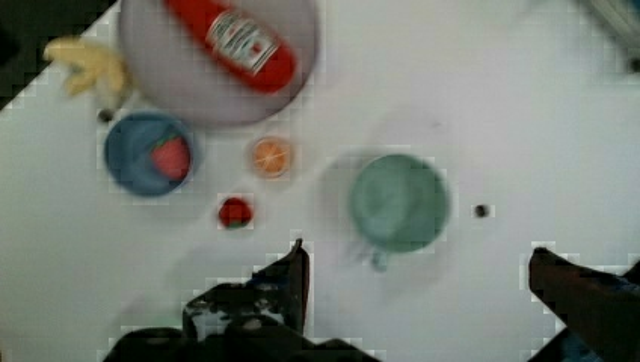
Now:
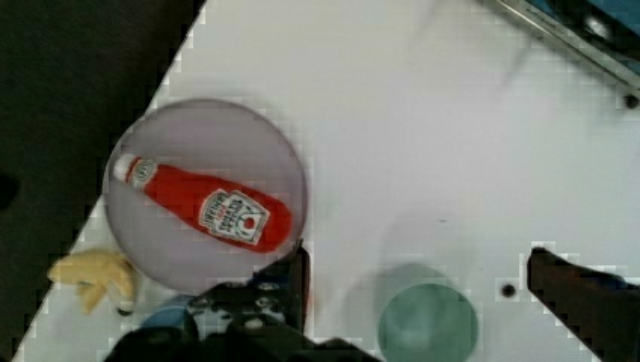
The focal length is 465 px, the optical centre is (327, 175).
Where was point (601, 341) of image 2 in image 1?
on the gripper
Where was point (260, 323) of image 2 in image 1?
on the gripper
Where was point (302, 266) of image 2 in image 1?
on the gripper
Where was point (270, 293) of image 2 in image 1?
on the gripper
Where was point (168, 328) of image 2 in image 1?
on the gripper
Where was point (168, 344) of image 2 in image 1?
on the gripper
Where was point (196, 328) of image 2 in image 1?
on the gripper
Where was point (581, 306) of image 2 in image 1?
on the gripper
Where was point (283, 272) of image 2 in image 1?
on the gripper
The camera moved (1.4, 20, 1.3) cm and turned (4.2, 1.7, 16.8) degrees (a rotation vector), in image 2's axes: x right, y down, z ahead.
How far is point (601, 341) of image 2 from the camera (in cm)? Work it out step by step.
Same point in image 1: it moves with the camera, so can't triangulate
Depth by eye ≈ 12.9 cm
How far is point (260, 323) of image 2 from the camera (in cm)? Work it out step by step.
Same point in image 1: it moves with the camera, so can't triangulate
Depth by eye ≈ 10.1 cm
